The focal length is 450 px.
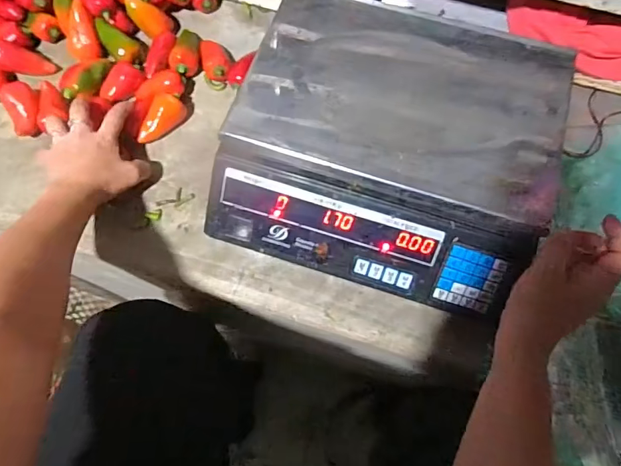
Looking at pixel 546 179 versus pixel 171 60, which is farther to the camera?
pixel 171 60

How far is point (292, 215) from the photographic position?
1.550 feet

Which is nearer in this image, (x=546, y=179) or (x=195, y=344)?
(x=546, y=179)

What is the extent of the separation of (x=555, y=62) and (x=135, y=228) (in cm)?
50.2

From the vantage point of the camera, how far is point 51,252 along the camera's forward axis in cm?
37.2

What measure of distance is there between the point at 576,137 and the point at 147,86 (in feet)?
1.808

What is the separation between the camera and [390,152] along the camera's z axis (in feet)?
1.442

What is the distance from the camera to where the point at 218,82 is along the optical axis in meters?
0.597

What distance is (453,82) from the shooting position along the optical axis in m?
0.468

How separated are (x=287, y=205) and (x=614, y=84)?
1.537ft

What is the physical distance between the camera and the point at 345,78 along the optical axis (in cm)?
47.4

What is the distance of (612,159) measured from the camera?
0.544 m

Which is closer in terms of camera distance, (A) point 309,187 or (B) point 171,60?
(A) point 309,187

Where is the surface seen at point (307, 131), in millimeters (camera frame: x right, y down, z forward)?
(-3, -102, 447)

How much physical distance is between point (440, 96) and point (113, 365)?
18.70 inches

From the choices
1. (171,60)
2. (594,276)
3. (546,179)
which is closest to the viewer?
(594,276)

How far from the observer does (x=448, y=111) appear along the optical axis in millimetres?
454

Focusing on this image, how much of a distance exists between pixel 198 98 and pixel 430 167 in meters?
0.332

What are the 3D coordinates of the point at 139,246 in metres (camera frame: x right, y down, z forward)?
(-0.198, 0.016, 0.524)

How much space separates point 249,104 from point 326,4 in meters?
0.164

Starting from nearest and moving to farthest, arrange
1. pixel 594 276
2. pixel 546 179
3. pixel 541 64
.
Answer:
1. pixel 594 276
2. pixel 546 179
3. pixel 541 64

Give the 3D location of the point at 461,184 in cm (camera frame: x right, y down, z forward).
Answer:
(14.5, -4.7, 42.7)

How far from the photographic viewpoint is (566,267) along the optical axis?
1.209 feet
